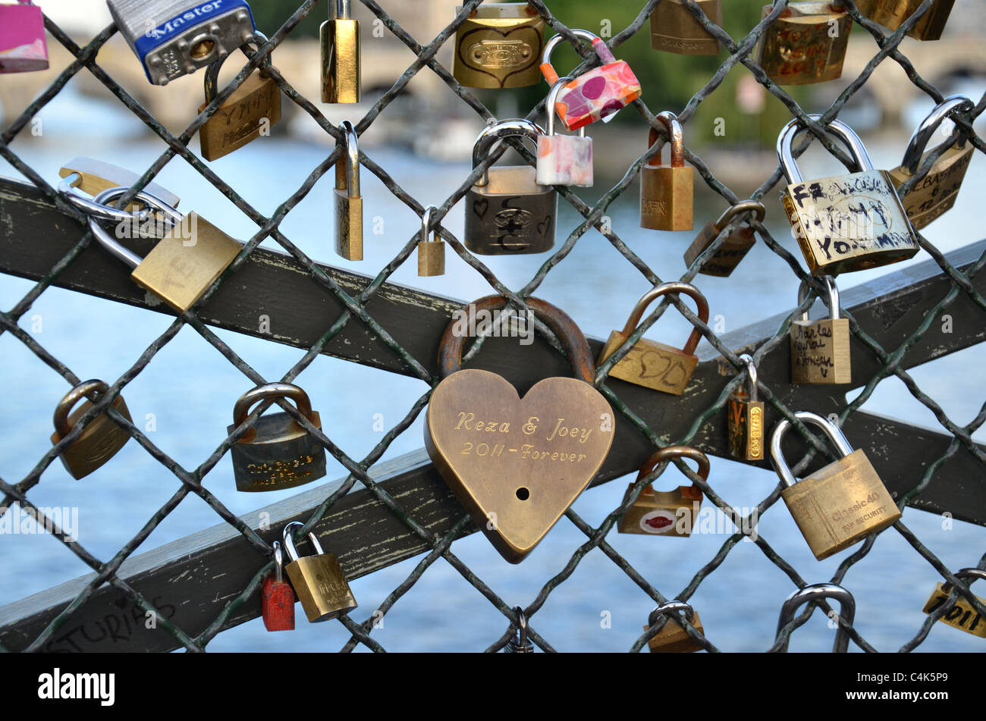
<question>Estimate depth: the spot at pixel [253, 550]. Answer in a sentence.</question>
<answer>The camera sees the spot at pixel [253, 550] at a depth of 656 mm.</answer>
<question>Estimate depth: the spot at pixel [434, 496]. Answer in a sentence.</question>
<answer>The z-distance from the camera to the spot at pixel [434, 496] is 674 mm.</answer>
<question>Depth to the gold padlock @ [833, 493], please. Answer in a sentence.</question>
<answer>The gold padlock @ [833, 493] lies at roughly 672 mm from the camera.</answer>
